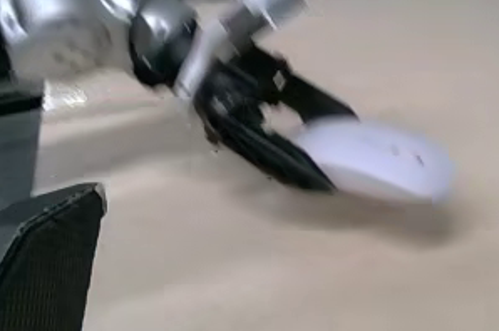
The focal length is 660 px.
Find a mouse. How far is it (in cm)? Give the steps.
Pixel: (380, 161)
Edge pixels: (302, 147), (452, 172)
Size in pixels = √((452 − 302)² + (172 − 147)²) = 152 px
Physical size ≈ 9.2 cm
Distance = focal length × physical size / size in pixels = 660 × 9.2 / 152 = 39.9 cm
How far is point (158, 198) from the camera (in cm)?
42.3
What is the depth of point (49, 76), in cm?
42.6
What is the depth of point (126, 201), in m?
0.418
